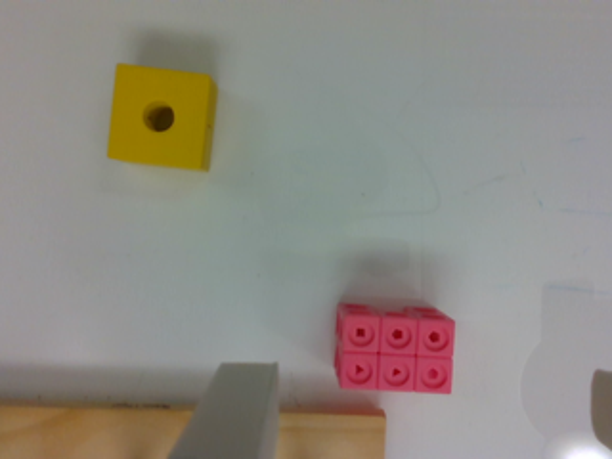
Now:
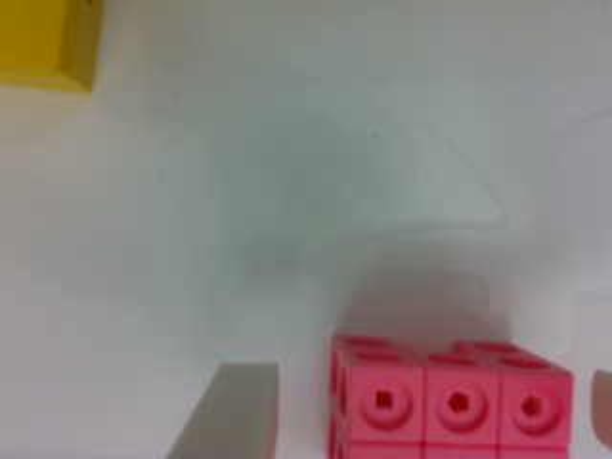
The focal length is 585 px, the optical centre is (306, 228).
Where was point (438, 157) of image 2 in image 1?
[396, 205]
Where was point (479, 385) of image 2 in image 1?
[407, 325]
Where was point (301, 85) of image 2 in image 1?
[320, 165]
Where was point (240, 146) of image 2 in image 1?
[287, 199]
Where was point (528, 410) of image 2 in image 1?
[432, 338]
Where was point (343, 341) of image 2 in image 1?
[342, 306]
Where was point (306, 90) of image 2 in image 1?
[323, 168]
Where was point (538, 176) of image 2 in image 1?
[452, 216]
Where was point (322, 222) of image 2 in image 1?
[331, 241]
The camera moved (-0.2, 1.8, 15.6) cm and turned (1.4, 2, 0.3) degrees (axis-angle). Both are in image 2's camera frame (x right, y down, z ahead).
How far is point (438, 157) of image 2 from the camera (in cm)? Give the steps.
Match in image 1: (396, 205)
Lens distortion: small
Corrected for the turn = (396, 205) rotated by (-1.4, -2, -0.3) degrees = (375, 219)
Disparity in x = 375 - 438 = -63 px
Pixels from centre = 375 - 306 = 69 px
Depth = (focal length * move right - pixels from centre * move ahead) / disparity = (585 * (-0.2) - 69 * 15.6) / (-63) = (-117 - 1076.4) / (-63) = -1193.4 / (-63) = 18.9 cm
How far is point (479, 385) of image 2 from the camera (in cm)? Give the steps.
Match in image 1: (407, 325)
Lens distortion: small
Corrected for the turn = (407, 325) rotated by (-1.4, -2, -0.3) degrees = (387, 339)
Disparity in x = 387 - 479 = -92 px
Pixels from centre = 387 - 306 = 81 px
Depth = (focal length * move right - pixels from centre * move ahead) / disparity = (585 * (-0.2) - 81 * 15.6) / (-92) = (-117 - 1263.6) / (-92) = -1380.6 / (-92) = 15.0 cm
